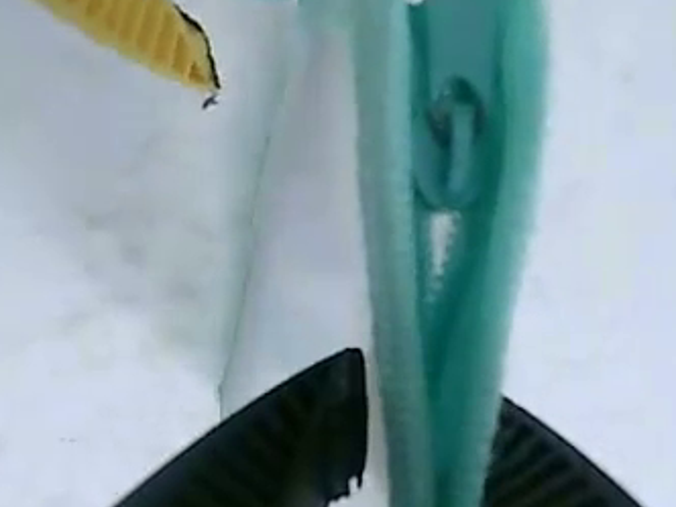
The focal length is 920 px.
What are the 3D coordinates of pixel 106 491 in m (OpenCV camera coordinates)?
(-0.078, 0.081, 0.326)

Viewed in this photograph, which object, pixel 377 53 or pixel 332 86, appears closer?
pixel 377 53

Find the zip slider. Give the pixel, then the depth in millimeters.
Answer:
[451, 133], 117 millimeters

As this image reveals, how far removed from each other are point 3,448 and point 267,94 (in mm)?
142

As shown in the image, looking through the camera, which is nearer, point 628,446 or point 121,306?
point 121,306

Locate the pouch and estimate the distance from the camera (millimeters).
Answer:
(408, 275), 116 millimeters

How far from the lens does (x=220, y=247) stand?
0.32m

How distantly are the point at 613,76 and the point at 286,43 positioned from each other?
5.93 inches

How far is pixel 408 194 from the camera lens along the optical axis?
0.12m

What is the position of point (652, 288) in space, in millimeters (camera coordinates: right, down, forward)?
(148, 16, 421)

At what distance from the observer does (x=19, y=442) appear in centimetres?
30.8

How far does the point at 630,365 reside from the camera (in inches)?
16.85

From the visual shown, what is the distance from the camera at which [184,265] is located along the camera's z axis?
0.32 meters

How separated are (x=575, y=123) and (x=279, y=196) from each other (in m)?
0.14

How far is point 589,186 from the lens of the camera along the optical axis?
388 millimetres

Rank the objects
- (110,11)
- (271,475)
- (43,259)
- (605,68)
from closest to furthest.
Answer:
(271,475)
(110,11)
(43,259)
(605,68)

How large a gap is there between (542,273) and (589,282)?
2.8cm

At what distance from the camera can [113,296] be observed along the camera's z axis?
309 millimetres

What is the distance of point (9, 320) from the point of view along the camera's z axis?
29.6 cm
